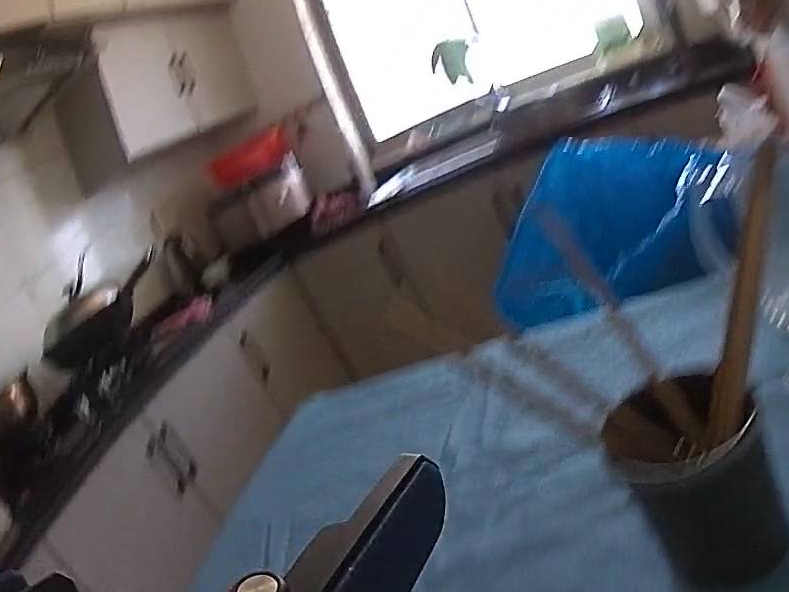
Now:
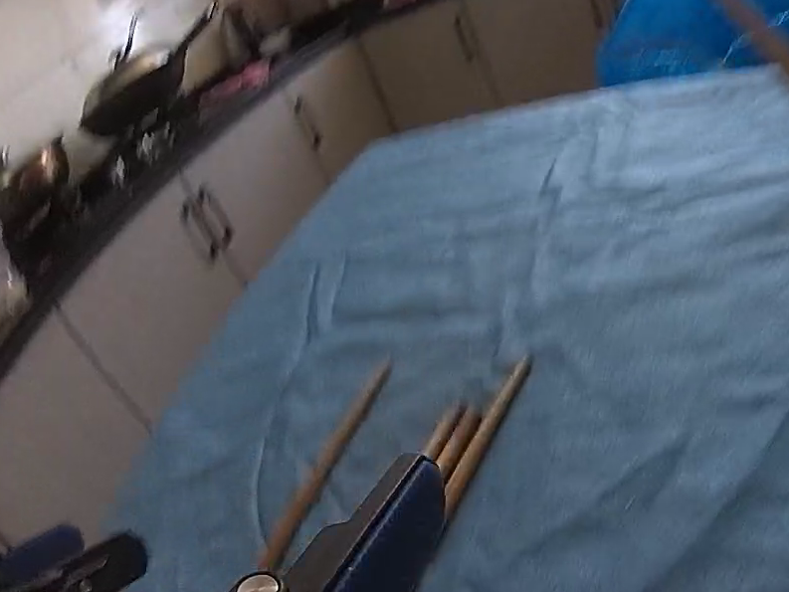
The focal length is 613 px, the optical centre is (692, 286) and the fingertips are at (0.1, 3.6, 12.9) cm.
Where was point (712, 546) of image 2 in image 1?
out of view
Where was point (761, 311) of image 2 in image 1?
[611, 564]
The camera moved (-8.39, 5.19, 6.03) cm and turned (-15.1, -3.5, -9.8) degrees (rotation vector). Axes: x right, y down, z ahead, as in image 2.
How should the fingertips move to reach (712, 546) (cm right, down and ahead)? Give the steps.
In image 1: out of view, so can't triangulate
Estimated depth ≈ 21.9 cm
Right of the camera ≈ 0.8 cm
Down from the camera ≈ 9.9 cm
From the fingertips = (right, down, depth) - fingertips = (0.8, 9.9, 21.9) - (0.1, 3.6, 12.9) = (0.7, 6.3, 9.0) cm
Between the fingers? no
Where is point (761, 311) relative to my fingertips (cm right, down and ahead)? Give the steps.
In image 1: (611, 564)
Lens distortion: too large to triangulate
Estimated depth ≈ 31.6 cm
Right of the camera = (x - centre x) · depth / focal length = (761 - 692) · 31.6 / 613 = 3.6 cm
Down from the camera = (y - centre y) · depth / focal length = (311 - 286) · 31.6 / 613 = 1.3 cm
From the fingertips = (right, down, depth) - fingertips = (3.6, 1.3, 31.6) - (0.1, 3.6, 12.9) = (3.5, -2.3, 18.7) cm
Between the fingers? no
